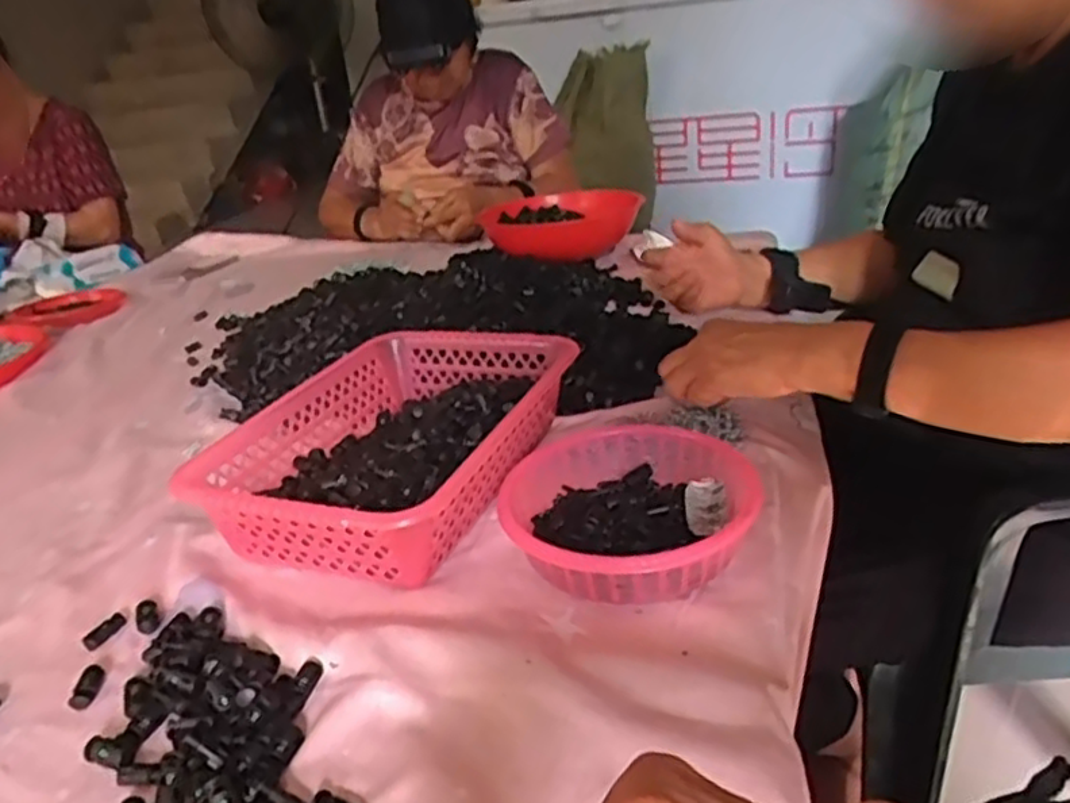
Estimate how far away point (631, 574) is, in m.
0.54
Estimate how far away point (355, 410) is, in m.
0.62
